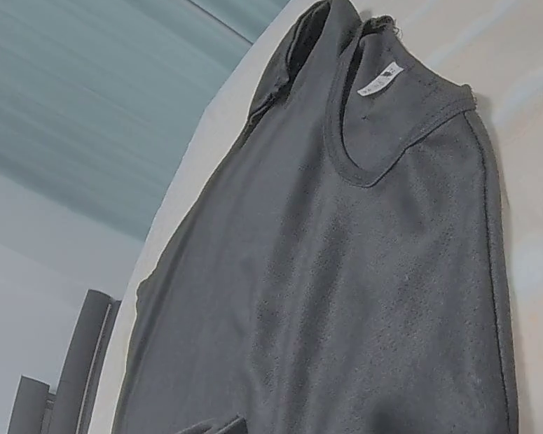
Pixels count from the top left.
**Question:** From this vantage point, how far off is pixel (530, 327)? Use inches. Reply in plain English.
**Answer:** Pixel (530, 327) appears at a camera distance of 3.2 in.

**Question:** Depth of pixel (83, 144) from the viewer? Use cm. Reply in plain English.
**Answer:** Seen from the camera, pixel (83, 144) lies at a depth of 217.6 cm.

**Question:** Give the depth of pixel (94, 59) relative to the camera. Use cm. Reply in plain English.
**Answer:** The camera is separated from pixel (94, 59) by 178.4 cm.

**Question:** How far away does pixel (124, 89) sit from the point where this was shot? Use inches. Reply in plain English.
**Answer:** Pixel (124, 89) sits 74.7 in from the camera.

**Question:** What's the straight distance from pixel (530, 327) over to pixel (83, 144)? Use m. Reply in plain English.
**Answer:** The distance from pixel (530, 327) to pixel (83, 144) is 2.458 m.

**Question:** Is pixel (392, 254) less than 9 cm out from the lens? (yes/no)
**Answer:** No.

